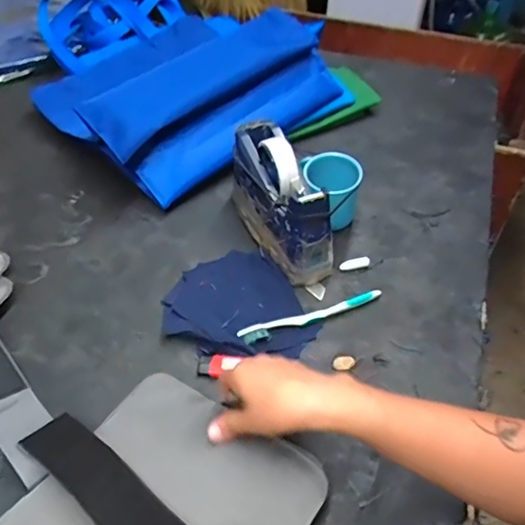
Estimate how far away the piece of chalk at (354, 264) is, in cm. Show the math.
Opposite edges: (339, 267), (370, 261)
Real span across the line of sight ≈ 4.0 cm
Apparent span = sqrt((370 - 339)^2 + (267 - 261)^2) = 32 px
Focal length ≈ 500 px
Distance = focal length * real span / apparent span = 500 * 4.0 / 32 = 62.5 cm
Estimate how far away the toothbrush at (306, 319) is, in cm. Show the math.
Opposite edges: (240, 339), (380, 290)
Real span across the line of sight ≈ 17.1 cm
Apparent span = sqrt((380 - 240)^2 + (339 - 290)^2) = 148 px
Distance = focal length * real span / apparent span = 500 * 17.1 / 148 = 57.8 cm
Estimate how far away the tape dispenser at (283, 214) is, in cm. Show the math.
Opposite edges: (236, 131), (328, 276)
Real span across the line of sight ≈ 21.8 cm
Apparent span = sqrt((328 - 236)^2 + (276 - 131)^2) = 172 px
Distance = focal length * real span / apparent span = 500 * 21.8 / 172 = 63.4 cm
